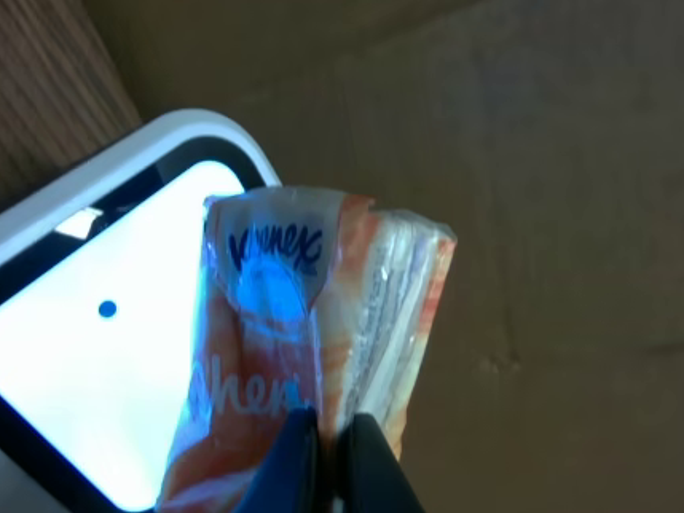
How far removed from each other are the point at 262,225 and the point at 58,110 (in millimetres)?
137

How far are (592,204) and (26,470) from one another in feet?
0.608

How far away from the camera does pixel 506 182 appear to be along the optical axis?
0.195 m

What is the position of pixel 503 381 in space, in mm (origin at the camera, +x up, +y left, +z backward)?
(-56, -72, -233)

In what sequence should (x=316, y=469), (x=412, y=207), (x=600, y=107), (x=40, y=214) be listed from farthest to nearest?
1. (x=412, y=207)
2. (x=600, y=107)
3. (x=40, y=214)
4. (x=316, y=469)

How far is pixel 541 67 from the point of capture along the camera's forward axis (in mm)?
174

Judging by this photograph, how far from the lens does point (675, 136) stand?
168mm

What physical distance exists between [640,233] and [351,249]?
143mm

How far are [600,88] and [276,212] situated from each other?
131 mm

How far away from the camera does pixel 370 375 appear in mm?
92

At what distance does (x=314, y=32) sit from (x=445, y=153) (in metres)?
0.068

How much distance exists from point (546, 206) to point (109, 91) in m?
0.179

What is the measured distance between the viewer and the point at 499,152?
7.50 inches

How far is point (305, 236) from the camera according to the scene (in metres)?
0.091

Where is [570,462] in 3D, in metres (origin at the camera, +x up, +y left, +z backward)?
(-0.095, -0.105, -0.240)

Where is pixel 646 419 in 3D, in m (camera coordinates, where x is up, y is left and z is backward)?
(-0.068, -0.127, -0.216)

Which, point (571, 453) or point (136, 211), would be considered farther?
point (571, 453)

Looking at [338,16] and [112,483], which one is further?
[338,16]

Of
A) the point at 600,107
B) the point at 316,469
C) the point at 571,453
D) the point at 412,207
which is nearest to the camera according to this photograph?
the point at 316,469

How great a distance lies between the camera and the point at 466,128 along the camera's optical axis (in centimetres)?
19.1

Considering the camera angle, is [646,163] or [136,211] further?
[646,163]

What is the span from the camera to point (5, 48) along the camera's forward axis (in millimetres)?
176

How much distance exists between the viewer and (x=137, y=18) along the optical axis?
21.2 centimetres
